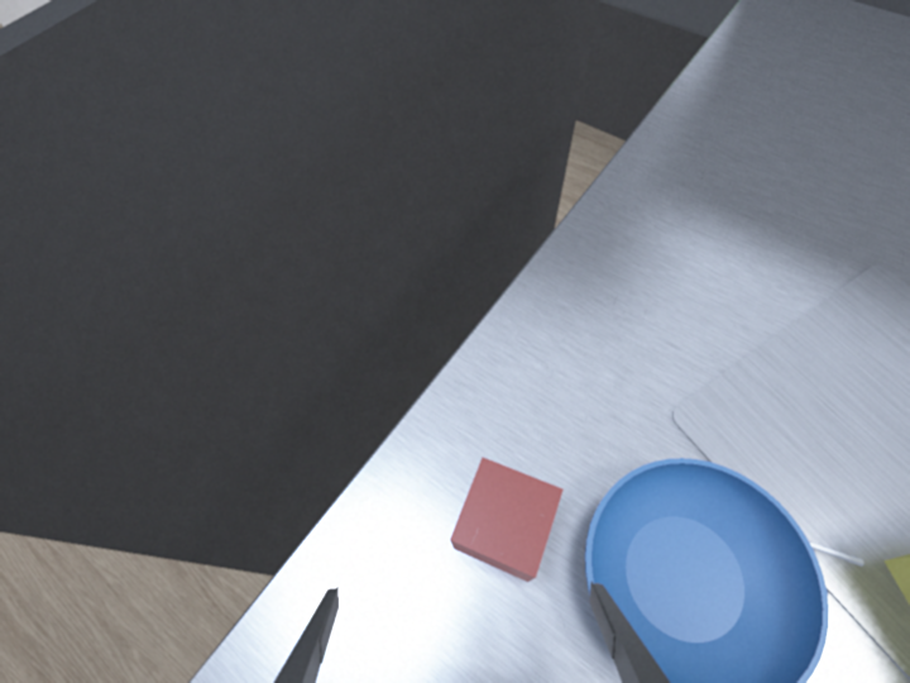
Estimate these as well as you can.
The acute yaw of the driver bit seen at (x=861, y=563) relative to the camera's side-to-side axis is 21 deg.
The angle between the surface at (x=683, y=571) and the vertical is 90 deg.
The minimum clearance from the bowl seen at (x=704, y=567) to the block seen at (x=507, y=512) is 2.0 centimeters.
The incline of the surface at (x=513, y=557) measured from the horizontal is 0 deg.
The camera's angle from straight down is 28 deg.
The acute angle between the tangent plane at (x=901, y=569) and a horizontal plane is 90 deg.
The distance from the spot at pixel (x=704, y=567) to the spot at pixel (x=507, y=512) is 12.1 centimeters.
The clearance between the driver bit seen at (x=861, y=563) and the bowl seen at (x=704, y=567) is 1.6 centimeters.
